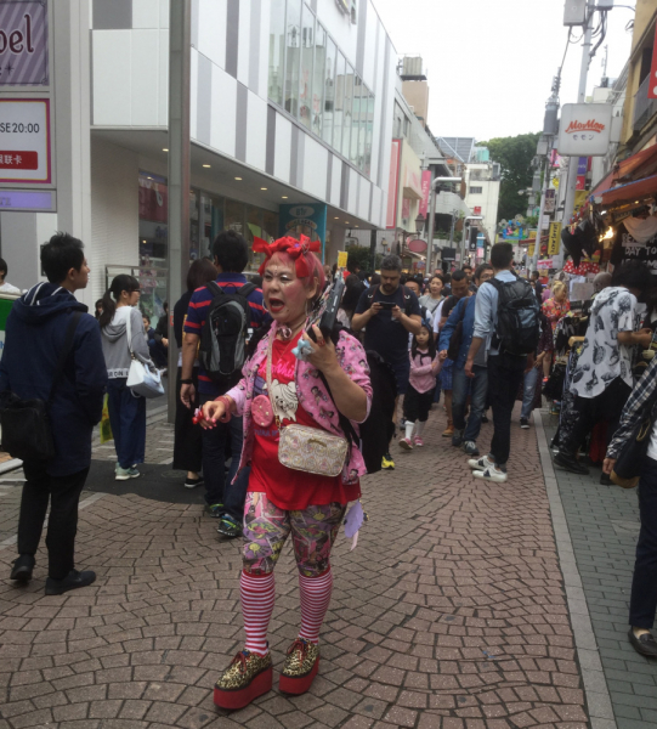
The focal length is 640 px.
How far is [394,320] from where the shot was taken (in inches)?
250

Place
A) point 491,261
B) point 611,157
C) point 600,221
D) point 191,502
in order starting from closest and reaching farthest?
point 191,502, point 491,261, point 600,221, point 611,157

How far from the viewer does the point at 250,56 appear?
41.9 feet

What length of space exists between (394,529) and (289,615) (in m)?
1.54

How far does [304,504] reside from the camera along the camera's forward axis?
2625 millimetres

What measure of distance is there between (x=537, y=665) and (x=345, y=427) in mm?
1586

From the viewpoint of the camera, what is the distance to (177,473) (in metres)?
5.95

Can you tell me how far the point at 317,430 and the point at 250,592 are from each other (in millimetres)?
728

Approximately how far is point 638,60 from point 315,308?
1592 cm

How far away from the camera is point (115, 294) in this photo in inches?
220

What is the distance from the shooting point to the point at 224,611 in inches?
135

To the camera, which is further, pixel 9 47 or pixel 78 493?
pixel 9 47

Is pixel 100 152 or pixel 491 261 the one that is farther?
pixel 100 152

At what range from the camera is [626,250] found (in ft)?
26.7

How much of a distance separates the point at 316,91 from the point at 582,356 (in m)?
14.0

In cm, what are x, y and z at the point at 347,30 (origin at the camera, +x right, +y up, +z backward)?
(62, 1061, -2036)

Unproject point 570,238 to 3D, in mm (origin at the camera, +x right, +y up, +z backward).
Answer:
(3313, 1723, -8773)

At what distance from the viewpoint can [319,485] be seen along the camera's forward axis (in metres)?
2.65

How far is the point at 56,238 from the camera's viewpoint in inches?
142

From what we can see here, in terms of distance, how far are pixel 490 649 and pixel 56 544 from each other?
94.0 inches

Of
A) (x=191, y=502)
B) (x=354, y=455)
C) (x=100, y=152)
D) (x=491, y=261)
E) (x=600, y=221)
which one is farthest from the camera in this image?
(x=100, y=152)

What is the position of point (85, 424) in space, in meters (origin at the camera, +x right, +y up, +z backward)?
(-1.36, -0.34, -3.59)
